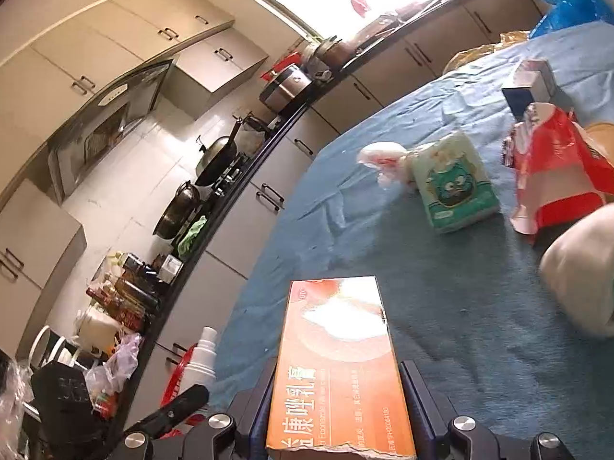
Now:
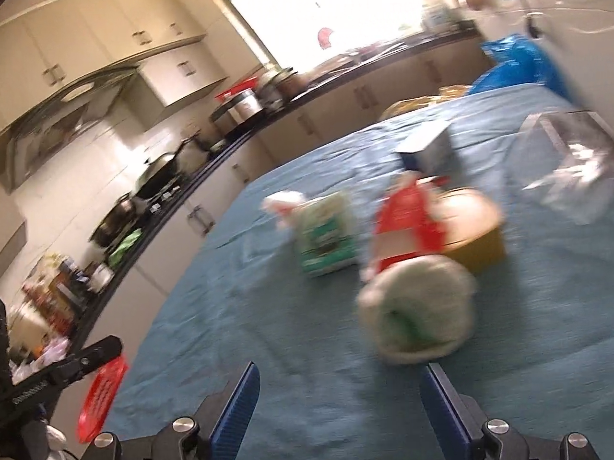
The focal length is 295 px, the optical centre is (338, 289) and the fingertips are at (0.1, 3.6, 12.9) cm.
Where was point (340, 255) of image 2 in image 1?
[480, 203]
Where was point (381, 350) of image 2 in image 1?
[598, 323]
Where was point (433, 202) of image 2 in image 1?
[587, 136]
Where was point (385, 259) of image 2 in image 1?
[547, 205]
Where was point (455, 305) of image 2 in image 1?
out of view
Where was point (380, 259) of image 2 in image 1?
[540, 205]
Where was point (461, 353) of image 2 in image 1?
out of view
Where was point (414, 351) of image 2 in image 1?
out of view
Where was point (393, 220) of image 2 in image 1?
[550, 155]
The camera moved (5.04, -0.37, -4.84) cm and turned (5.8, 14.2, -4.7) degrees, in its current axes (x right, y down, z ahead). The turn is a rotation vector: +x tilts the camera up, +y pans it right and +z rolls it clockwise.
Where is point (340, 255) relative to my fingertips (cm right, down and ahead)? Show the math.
In image 1: (480, 203)
Lens distortion: too large to triangulate
Depth by eye ≈ 25.5 cm
Right of the camera = (x − centre x) × depth ÷ focal length = (340 − 338) × 25.5 ÷ 295 = 0.2 cm
Down from the camera = (y − centre y) × depth ÷ focal length = (255 − 289) × 25.5 ÷ 295 = -2.9 cm
From the fingertips = (right, down, depth) − fingertips = (0.2, -2.9, 25.5) − (0.1, 3.6, 12.9) = (0.1, -6.5, 12.6) cm
Would the fingertips close on that exact spot? no
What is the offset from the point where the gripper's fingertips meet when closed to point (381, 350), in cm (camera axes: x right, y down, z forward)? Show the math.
In image 1: (598, 323)
Lens distortion: too large to triangulate
Depth by eye ≈ 15.8 cm
Right of the camera = (x − centre x) × depth ÷ focal length = (381 − 338) × 15.8 ÷ 295 = 2.3 cm
Down from the camera = (y − centre y) × depth ÷ focal length = (350 − 289) × 15.8 ÷ 295 = 3.3 cm
From the fingertips = (right, down, depth) − fingertips = (2.3, 3.3, 15.8) − (0.1, 3.6, 12.9) = (2.2, -0.3, 2.9) cm
Would the fingertips close on that exact spot? no
